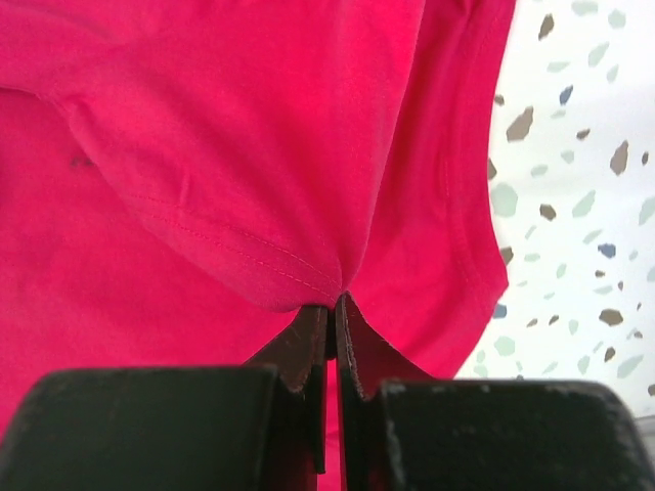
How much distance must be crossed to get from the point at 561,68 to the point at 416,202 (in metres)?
0.11

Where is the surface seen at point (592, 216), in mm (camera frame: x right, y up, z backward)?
(172, 24, -268)

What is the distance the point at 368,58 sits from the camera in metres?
0.17

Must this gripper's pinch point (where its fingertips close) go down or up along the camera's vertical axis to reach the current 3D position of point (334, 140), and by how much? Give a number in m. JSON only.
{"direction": "up", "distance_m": 0.064}

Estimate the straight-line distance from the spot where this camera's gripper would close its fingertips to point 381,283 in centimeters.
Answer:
11.8

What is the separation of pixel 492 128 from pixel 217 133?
163 millimetres

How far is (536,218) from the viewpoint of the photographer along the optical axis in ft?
0.86

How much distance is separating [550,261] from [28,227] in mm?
326

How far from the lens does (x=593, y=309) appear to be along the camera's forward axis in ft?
0.96

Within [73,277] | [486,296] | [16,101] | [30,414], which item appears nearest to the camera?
[30,414]

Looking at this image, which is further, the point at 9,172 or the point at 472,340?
the point at 472,340

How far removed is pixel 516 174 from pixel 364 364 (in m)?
0.21

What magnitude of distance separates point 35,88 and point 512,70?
9.98 inches

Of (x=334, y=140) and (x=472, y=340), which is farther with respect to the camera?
(x=472, y=340)

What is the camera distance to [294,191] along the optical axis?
0.526ft

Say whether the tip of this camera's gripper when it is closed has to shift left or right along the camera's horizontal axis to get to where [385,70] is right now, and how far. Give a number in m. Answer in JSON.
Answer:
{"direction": "right", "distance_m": 0.022}

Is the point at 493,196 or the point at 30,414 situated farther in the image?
the point at 493,196

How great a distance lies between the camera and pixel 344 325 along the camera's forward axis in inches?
4.15

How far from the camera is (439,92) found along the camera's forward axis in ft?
0.74

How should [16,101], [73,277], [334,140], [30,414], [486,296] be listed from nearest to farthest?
[30,414]
[334,140]
[16,101]
[73,277]
[486,296]

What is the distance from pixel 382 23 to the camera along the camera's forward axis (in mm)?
169

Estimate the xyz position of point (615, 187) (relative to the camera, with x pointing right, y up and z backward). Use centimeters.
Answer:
(18.5, 4.2, -26.3)

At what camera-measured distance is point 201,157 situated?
166mm

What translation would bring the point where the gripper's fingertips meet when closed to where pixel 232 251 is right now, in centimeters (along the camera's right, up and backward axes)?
(-3.9, 1.8, -0.7)

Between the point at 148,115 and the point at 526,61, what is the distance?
0.21 meters

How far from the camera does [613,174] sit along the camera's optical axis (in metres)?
0.26

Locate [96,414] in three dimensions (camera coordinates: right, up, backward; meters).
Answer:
(-0.019, -0.013, -0.032)
